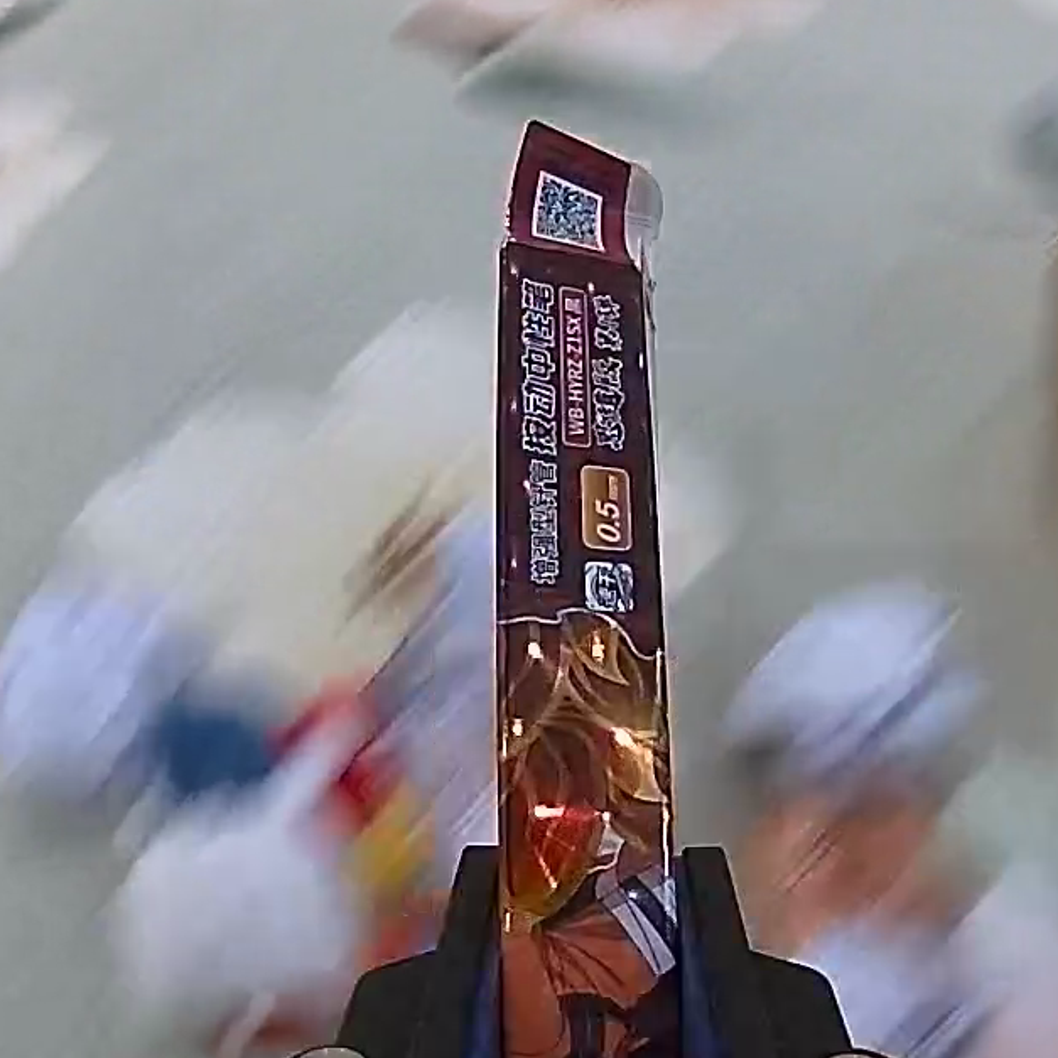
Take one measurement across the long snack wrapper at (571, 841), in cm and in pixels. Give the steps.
True size: about 1.8 cm
Endpoints: (499, 843), (671, 839)
Apparent size = sqrt((671 - 499)^2 + (843 - 839)^2) = 172 px
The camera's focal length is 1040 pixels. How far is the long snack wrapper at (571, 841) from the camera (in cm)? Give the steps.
Distance = focal length * true size / apparent size = 1040 * 1.8 / 172 = 10.9 cm
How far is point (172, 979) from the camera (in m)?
0.215
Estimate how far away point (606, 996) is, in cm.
10.1
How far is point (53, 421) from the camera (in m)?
0.325
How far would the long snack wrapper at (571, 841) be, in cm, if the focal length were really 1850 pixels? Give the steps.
Distance = focal length * true size / apparent size = 1850 * 1.8 / 172 = 19.4 cm
